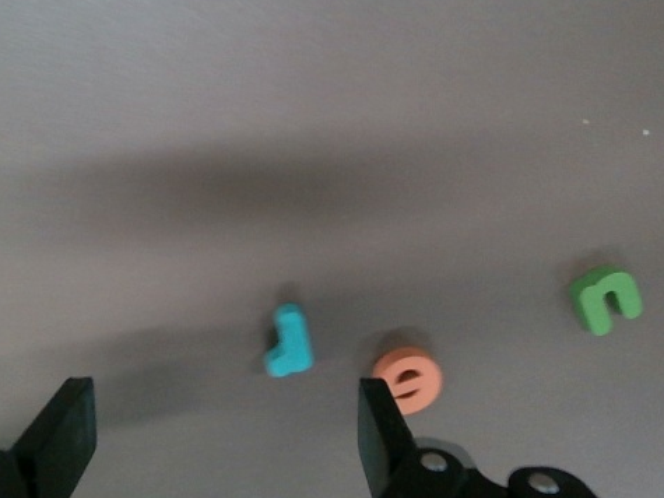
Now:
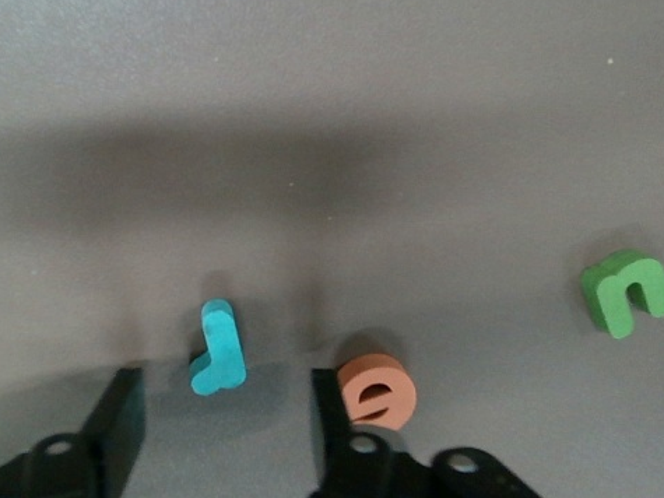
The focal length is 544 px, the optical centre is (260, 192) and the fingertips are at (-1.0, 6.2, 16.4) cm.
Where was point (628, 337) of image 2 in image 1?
[607, 335]
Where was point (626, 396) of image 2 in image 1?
[609, 383]
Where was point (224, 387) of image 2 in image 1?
[294, 371]
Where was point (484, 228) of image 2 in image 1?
[489, 246]
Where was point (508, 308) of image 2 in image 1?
[510, 310]
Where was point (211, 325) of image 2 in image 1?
[284, 323]
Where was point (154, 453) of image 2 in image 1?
[236, 423]
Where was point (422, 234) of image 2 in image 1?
[442, 250]
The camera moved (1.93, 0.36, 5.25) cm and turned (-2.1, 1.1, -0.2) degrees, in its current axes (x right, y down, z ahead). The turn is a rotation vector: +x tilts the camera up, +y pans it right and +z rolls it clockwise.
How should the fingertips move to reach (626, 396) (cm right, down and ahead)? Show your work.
Match in image 1: (609, 383)
Lens distortion: small
Corrected for the turn = (609, 383) rotated by (2.1, -1.1, 0.2) degrees = (590, 360)
Parallax in x = 590 - 626 = -36 px
Pixels from centre = 590 - 260 = 330 px
Depth = (focal length · move right - pixels from centre · move ahead) / parallax = (544 · 1.93 - 330 · 5.25) / (-36) = (1049.92 - 1732.5) / (-36) = -682.58 / (-36) = 19.0 cm
Right of the camera ≈ 13.0 cm
Down from the camera ≈ 7.2 cm
Offset = (right, down, depth) - fingertips = (13.0, 7.2, 19.0) - (-1.0, 6.2, 16.4) = (14.0, 1.0, 2.6) cm
Would closing now pinch that exact spot? no
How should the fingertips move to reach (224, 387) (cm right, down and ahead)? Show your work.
Match in image 1: (294, 371)
Lens distortion: small
Corrected for the turn = (294, 371) rotated by (2.1, -1.1, 0.2) degrees = (283, 349)
Parallax in x = 283 - 224 = 59 px
Pixels from centre = 283 - 260 = 23 px
Depth = (focal length · move right - pixels from centre · move ahead) / parallax = (544 · 1.93 - 23 · 5.25) / 59 = (1049.92 - 120.75) / 59 = 929.17 / 59 = 15.7 cm
Right of the camera = (x - centre x) · depth / focal length = (224 - 260) · 15.7 / 544 = -1.0 cm
Down from the camera = (y - centre y) · depth / focal length = (387 - 192) · 15.7 / 544 = 5.6 cm
Offset = (right, down, depth) - fingertips = (-1.0, 5.6, 15.7) - (-1.0, 6.2, 16.4) = (0.0, -0.6, -0.7) cm
Would closing now pinch that exact spot? yes
